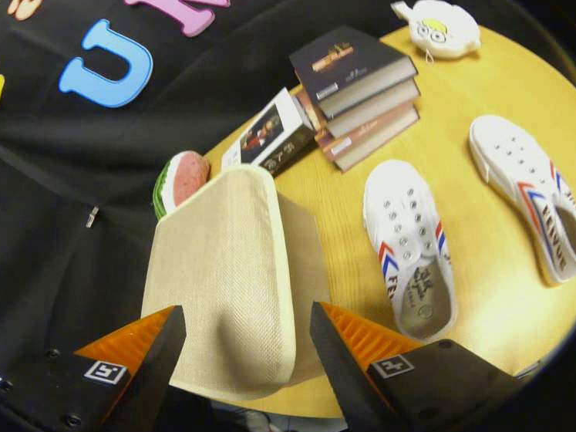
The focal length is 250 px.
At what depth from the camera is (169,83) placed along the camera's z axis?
2.080 feet

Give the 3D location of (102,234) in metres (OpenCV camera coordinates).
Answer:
(-0.838, 0.111, 0.932)

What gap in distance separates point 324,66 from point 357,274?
0.386m

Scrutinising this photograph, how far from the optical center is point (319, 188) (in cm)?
43.5

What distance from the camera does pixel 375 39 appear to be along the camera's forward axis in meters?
0.315

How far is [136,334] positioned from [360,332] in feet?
0.366

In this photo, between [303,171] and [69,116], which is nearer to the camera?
[303,171]

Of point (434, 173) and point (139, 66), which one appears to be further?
point (139, 66)

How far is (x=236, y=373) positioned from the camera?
6.08 inches

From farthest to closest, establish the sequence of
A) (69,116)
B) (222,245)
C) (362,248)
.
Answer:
1. (69,116)
2. (362,248)
3. (222,245)

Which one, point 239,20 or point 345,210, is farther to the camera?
point 239,20

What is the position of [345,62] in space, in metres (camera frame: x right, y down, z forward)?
(0.106, -0.286, 0.337)

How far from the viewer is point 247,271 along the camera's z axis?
200mm

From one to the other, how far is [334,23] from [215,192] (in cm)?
73.0

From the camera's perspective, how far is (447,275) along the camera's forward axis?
22.8 centimetres

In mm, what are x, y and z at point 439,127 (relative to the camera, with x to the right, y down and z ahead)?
(243, -151, 322)

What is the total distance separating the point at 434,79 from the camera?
13.85 inches

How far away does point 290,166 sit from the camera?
508 mm

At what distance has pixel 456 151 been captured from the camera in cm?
29.1

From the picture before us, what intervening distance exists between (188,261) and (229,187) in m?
0.106

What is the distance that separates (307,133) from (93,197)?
105.6cm

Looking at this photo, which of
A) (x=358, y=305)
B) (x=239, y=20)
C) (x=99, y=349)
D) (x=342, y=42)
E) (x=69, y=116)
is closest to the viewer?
(x=99, y=349)

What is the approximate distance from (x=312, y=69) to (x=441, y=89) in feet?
0.802
